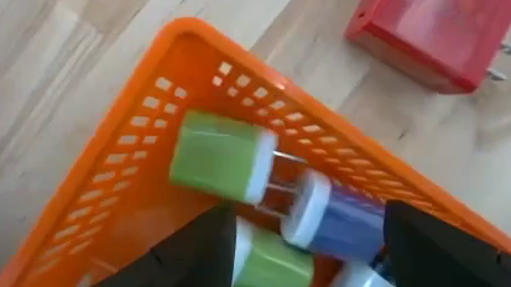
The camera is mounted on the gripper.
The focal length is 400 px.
[request] Do you know how wide the green charger block @ 222,161 is?
[A] 0.04m
[B] 0.08m
[C] 0.02m
[reply] A
[request] Distance, the green charger block @ 222,161 to the red charger plug @ 434,15?
[A] 0.10m
[B] 0.06m
[reply] A
